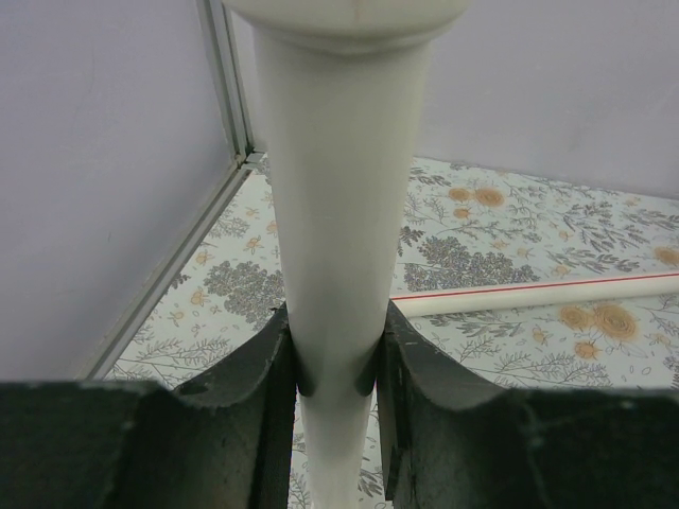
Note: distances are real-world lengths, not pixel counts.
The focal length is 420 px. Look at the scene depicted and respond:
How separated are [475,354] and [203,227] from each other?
372 millimetres

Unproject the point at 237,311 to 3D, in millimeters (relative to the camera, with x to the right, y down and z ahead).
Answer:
(-115, 59, 440)

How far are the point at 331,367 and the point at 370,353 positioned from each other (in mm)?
12

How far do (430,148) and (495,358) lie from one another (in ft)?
1.12

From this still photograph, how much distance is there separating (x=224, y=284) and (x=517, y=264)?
33.8 cm

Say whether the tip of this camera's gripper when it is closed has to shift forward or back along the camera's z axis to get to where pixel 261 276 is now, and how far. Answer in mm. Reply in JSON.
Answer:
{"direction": "forward", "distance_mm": 323}

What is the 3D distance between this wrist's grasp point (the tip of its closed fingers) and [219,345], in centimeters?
29.9

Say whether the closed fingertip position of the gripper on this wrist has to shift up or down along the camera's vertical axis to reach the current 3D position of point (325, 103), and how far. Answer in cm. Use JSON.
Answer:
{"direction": "up", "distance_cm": 4.3}

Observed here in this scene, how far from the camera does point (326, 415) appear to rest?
141mm

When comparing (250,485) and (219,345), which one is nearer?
(250,485)

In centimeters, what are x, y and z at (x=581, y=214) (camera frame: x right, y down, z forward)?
(31.3, -5.4, 54.7)

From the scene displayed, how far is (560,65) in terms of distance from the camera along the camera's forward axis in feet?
1.63

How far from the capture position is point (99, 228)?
1.423 ft

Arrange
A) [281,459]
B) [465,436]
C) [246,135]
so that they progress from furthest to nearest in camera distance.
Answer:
[246,135], [281,459], [465,436]

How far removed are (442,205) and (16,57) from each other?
0.46 m

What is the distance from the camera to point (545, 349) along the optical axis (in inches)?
16.18

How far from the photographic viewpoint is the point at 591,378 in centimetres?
39.0

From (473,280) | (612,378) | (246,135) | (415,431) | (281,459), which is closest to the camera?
(415,431)

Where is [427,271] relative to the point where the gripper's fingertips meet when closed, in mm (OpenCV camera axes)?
(95, -1, 328)

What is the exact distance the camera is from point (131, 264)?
0.49 metres

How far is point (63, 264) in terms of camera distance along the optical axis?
397 mm

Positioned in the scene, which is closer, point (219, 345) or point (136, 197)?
point (219, 345)

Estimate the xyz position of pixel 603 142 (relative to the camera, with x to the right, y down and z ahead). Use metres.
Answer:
(0.342, -0.150, 0.547)

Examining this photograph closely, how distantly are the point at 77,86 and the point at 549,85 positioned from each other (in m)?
0.52

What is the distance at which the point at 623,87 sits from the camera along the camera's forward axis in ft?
1.63

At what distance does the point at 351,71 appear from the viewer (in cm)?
6.1

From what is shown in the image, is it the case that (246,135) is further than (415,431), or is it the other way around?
(246,135)
